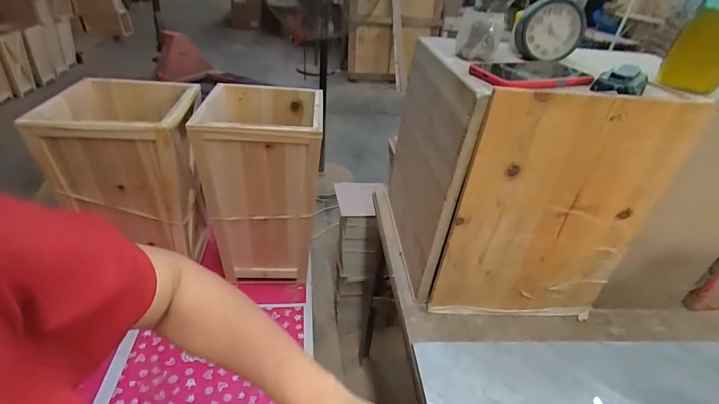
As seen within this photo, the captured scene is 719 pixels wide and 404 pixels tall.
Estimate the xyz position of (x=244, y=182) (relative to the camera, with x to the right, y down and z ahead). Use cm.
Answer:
(-24.1, -4.0, 76.6)

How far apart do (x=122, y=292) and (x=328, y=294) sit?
1242 mm

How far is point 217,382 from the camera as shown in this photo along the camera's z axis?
2.411ft

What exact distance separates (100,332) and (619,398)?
0.617 metres

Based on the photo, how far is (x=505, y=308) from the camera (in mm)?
635

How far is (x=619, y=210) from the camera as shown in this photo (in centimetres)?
53.0

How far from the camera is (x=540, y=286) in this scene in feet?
1.996

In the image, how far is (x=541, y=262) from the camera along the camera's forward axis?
578 millimetres

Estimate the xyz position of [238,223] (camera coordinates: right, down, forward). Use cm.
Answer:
(-27.4, 4.9, 82.7)

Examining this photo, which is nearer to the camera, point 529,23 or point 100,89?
point 529,23

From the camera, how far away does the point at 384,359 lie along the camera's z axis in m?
1.253

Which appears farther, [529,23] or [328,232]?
[328,232]

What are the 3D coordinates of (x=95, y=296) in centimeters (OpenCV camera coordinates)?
(-18.7, 6.7, 25.8)

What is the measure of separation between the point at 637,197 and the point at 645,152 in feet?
0.245

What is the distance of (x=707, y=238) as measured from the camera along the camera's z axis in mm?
596

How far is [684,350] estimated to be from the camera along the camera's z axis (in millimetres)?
599

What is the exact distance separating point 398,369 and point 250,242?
2.284ft

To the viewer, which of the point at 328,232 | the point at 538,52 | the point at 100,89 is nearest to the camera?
the point at 538,52

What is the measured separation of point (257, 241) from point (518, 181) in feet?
1.965

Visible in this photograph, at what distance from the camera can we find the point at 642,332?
2.114ft

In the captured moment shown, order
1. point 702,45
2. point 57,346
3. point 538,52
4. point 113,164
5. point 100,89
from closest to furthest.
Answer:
point 57,346, point 702,45, point 538,52, point 113,164, point 100,89

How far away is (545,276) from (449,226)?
0.631 feet
